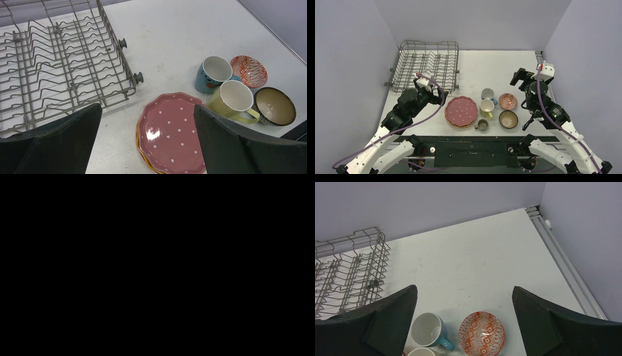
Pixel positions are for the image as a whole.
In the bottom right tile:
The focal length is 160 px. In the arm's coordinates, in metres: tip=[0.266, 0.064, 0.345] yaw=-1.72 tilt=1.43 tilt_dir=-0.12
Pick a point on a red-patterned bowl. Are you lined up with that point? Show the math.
Red-patterned bowl: pixel (482, 334)
Where the gripper would land if lowered straight down: (487, 339)
Offset right in the picture ≈ -0.015 m
Offset up in the picture ≈ 0.015 m
Picture right, in the arm's axes = (cos(yaw), sin(yaw)) = (cos(-1.72), sin(-1.72)) = (-0.149, -0.989)
Picture up, in the arm's axes = (-sin(yaw), cos(yaw)) = (0.989, -0.149)
Move = offset right * picture right + offset up * picture up = -0.015 * (-0.149, -0.989) + 0.015 * (0.989, -0.149) = (0.017, 0.013) m
Target = tip + move = (0.266, 0.064) + (0.017, 0.013) = (0.283, 0.077) m
Distance to move = sqrt(0.017^2 + 0.013^2) = 0.021 m
Lined up (within 0.02 m)? 0.021 >= 0.02, so no
